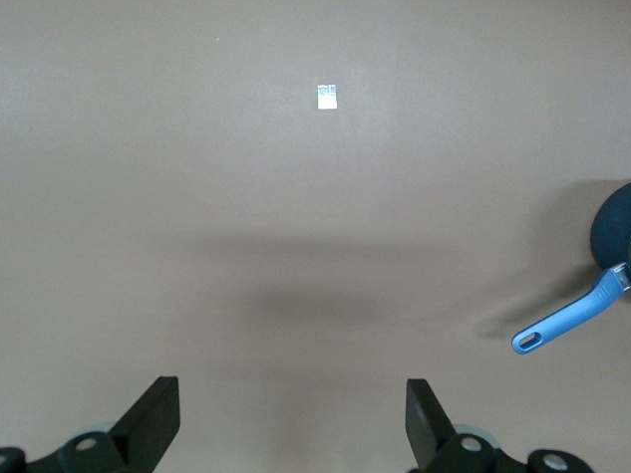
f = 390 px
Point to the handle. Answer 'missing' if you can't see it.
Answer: (569, 321)
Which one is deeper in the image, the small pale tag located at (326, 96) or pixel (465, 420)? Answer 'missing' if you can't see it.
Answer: Pixel (465, 420).
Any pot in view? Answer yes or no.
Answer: Yes.
